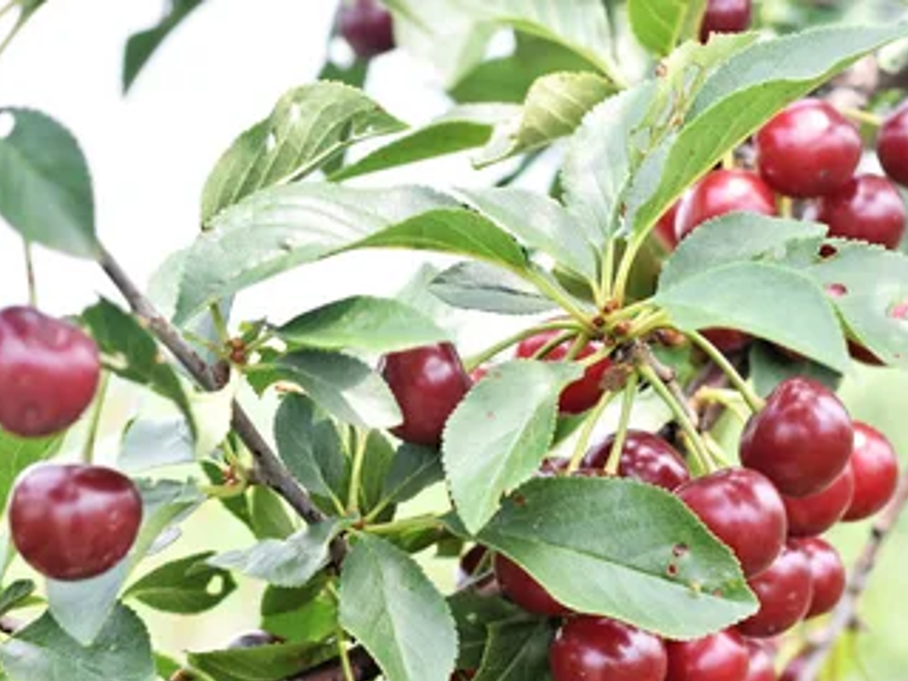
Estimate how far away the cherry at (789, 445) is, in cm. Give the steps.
Edge pixels: (835, 394), (768, 480)
True size ≈ 2.0 cm
Apparent size = sqrt((835 - 768)^2 + (480 - 394)^2) = 109 px
Focal length ≈ 2840 px
Distance = focal length * true size / apparent size = 2840 * 2.0 / 109 = 52.1 cm
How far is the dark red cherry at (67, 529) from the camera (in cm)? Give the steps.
Edge pixels: (7, 522), (142, 522)
True size ≈ 2.2 cm
Apparent size = 142 - 7 = 135 px
Distance = focal length * true size / apparent size = 2840 * 2.2 / 135 = 46.3 cm
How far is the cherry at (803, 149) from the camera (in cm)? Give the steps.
Edge pixels: (755, 148), (863, 148)
True size ≈ 2.2 cm
Apparent size = 863 - 755 = 108 px
Distance = focal length * true size / apparent size = 2840 * 2.2 / 108 = 57.9 cm
